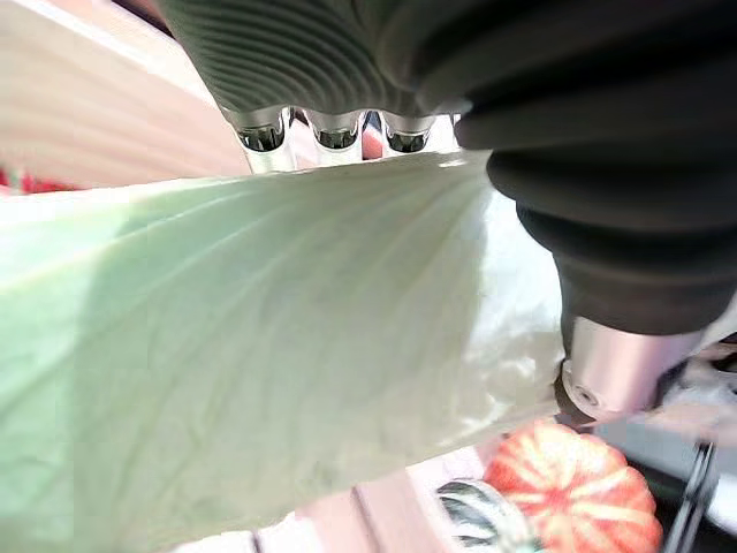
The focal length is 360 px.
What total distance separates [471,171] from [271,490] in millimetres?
121

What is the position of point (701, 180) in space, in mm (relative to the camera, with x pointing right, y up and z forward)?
(41, 15, 45)

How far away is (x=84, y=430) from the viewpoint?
95 millimetres

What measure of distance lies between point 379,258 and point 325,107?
4.8 centimetres

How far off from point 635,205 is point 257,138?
4.16 inches

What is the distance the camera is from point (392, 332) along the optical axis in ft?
0.38

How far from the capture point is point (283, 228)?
0.384ft

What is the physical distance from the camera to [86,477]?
9.2 cm

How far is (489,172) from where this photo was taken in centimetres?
7.3

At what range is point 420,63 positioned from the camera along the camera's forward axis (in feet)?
0.19

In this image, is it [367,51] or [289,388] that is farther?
[289,388]

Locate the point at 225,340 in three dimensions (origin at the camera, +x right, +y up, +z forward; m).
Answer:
(-0.044, -0.012, 0.106)

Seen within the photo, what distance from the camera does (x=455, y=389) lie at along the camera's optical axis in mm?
116

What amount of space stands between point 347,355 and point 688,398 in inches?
4.57

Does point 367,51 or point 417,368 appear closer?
point 367,51

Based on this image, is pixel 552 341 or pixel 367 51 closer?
pixel 367 51

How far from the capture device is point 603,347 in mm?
86

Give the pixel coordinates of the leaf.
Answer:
(253,347)
